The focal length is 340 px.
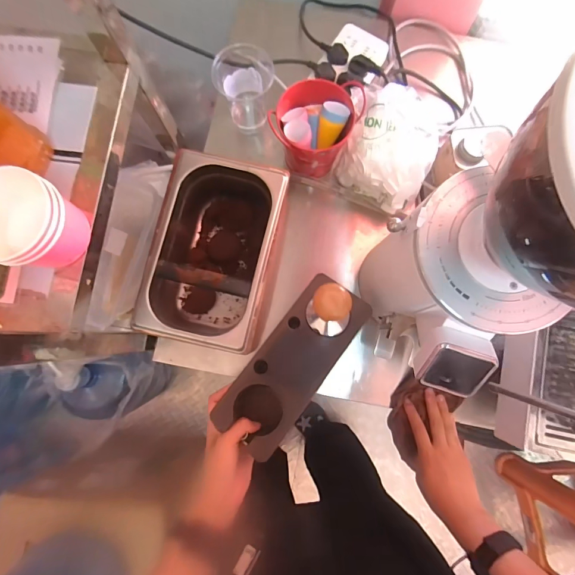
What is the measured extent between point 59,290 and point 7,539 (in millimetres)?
796

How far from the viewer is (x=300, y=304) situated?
1.523ft

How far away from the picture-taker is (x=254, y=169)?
1.613 ft

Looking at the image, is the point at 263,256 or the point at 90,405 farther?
the point at 90,405

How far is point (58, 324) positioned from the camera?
0.345 metres

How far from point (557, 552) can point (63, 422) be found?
6.050 ft

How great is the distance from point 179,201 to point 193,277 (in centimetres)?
11.7

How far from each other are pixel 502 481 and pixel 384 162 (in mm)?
1259

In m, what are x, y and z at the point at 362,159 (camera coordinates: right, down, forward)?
(0.112, -0.191, 0.513)

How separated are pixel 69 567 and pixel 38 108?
91.7 cm

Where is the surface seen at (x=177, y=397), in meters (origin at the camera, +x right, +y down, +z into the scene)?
(-0.430, 0.433, 1.351)

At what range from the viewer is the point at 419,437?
0.523m

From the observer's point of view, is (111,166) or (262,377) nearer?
(111,166)

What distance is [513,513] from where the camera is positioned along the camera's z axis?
118.5 cm

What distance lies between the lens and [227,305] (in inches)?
22.36

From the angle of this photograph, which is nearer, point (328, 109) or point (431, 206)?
point (431, 206)

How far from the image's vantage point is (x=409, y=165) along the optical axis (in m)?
0.514

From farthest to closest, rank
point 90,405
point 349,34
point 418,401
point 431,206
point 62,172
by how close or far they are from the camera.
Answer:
point 90,405 → point 349,34 → point 418,401 → point 62,172 → point 431,206

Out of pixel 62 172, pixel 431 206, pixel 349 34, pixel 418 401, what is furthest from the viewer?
pixel 349 34

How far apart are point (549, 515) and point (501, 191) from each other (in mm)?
1597

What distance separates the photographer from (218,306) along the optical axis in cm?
56.9

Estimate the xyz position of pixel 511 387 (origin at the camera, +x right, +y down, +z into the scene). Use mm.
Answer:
(315, 140, 484)

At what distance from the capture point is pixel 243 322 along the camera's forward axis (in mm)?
468
